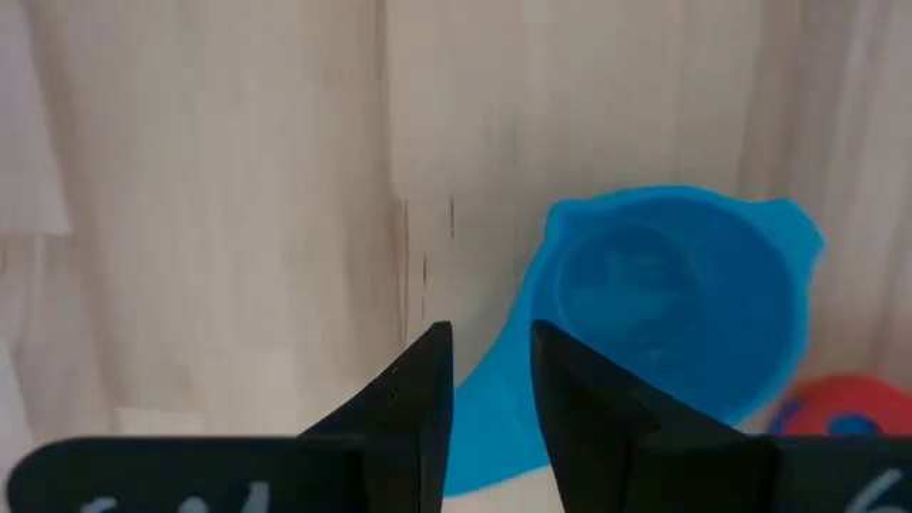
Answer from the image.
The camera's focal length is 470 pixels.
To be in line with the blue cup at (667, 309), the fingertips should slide 59 mm right.
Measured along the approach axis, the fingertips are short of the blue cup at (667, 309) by 39 mm.
